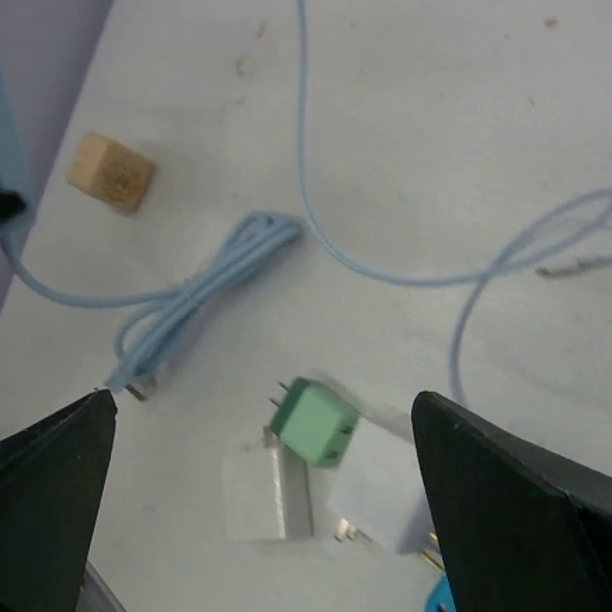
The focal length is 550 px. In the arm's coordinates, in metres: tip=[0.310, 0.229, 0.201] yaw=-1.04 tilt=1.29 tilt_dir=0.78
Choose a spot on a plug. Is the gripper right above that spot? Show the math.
Plug: at (315, 421)
Going straight down, the gripper lands at: (502, 460)
Error right in the image: about -0.099 m
Error up in the image: about 0.028 m
Image right, in the arm's axes = (cos(yaw), sin(yaw)) = (cos(-1.04), sin(-1.04)) = (0.506, -0.862)
Image up, in the arm's axes = (-sin(yaw), cos(yaw)) = (0.862, 0.506)
Move = error right * image right + error up * image up = -0.099 * (0.506, -0.862) + 0.028 * (0.862, 0.506) = (-0.026, 0.100) m
Goal = tip + move = (0.310, 0.229) + (-0.026, 0.100) = (0.284, 0.329) m
Distance to move = sqrt((-0.026)^2 + 0.100^2) = 0.103 m
Lined up (within 0.02 m)? 0.103 >= 0.02, so no
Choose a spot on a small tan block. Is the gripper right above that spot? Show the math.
Small tan block: at (108, 171)
Going straight down, the gripper lands at: (502, 460)
Error right in the image: about -0.304 m
Error up in the image: about 0.282 m
Image right, in the arm's axes = (cos(yaw), sin(yaw)) = (cos(-1.04), sin(-1.04)) = (0.506, -0.862)
Image up, in the arm's axes = (-sin(yaw), cos(yaw)) = (0.862, 0.506)
Move = error right * image right + error up * image up = -0.304 * (0.506, -0.862) + 0.282 * (0.862, 0.506) = (0.089, 0.405) m
Goal = tip + move = (0.310, 0.229) + (0.089, 0.405) = (0.399, 0.634) m
Distance to move = sqrt(0.089^2 + 0.405^2) = 0.415 m
Lined up (within 0.02 m)? 0.415 >= 0.02, so no
